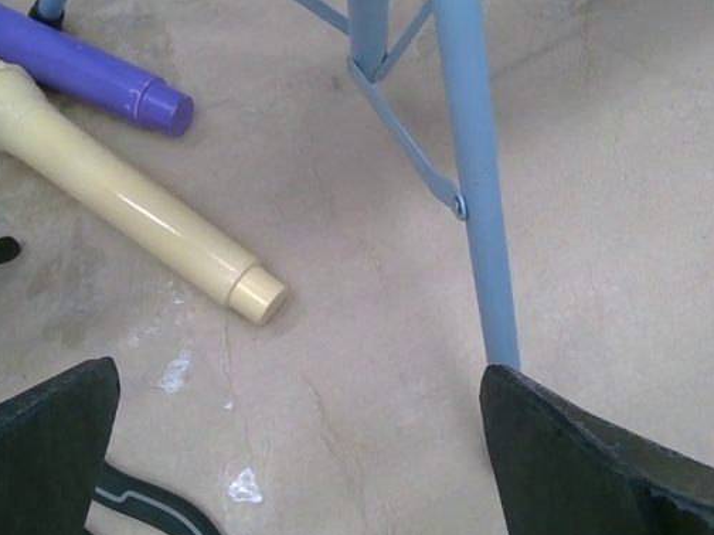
[request] What distance is the purple microphone @ [9, 37] from the camera at in millimeters?
[reply] 347
[request] For this image, determine the depth of the tan microphone @ [108, 191]. Use millimeters.
[reply] 320
[request] Please compute the straight-line distance between the pale-blue music rack @ [471, 143] and the tan microphone @ [108, 191]. Use millimeters.
[reply] 210
[request] How far is the point at [483, 174] from me, looking through this camera in millimeters?
[reply] 201
